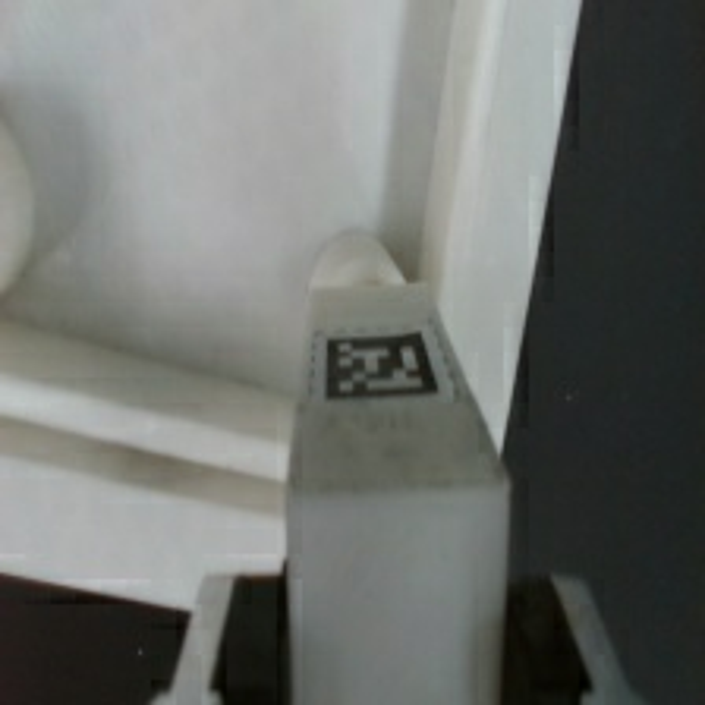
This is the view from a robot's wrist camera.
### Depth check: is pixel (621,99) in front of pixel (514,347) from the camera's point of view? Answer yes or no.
no

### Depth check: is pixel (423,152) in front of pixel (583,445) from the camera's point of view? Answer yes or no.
yes

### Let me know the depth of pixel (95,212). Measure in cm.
~15.0cm

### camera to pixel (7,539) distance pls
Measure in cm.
~13.7cm

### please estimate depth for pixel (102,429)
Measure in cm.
~13.6cm

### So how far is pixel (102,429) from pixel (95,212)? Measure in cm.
~3.9cm

